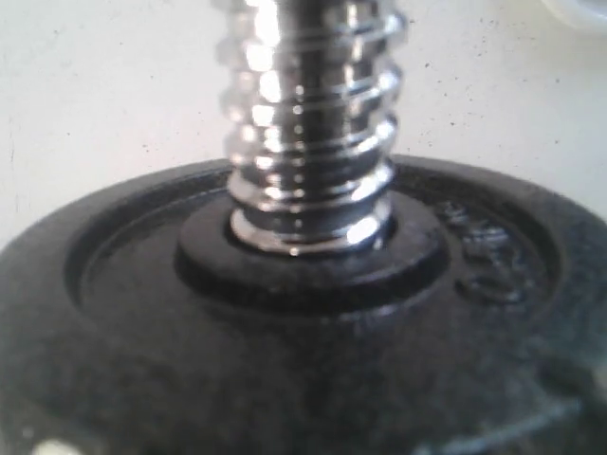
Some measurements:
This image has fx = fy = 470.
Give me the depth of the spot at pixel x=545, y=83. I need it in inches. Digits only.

7.3

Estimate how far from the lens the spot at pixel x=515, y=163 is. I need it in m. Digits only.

0.188

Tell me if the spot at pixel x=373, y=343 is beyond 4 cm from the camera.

Yes

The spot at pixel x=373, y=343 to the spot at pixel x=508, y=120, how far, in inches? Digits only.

5.9

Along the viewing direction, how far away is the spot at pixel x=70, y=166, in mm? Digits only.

185

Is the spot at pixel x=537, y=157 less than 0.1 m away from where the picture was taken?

No

